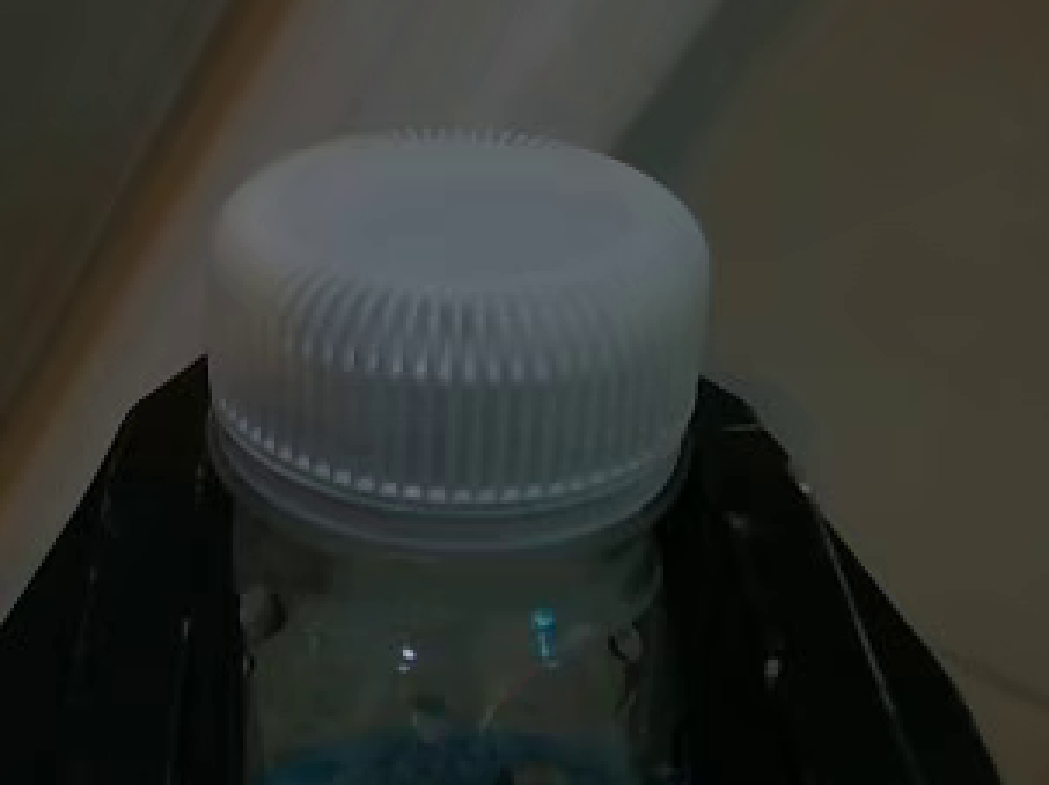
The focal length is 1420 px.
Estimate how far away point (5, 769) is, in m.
0.07
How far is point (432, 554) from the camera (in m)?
0.07
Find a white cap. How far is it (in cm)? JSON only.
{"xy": [460, 314], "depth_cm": 6.9}
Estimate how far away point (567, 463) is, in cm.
7.1
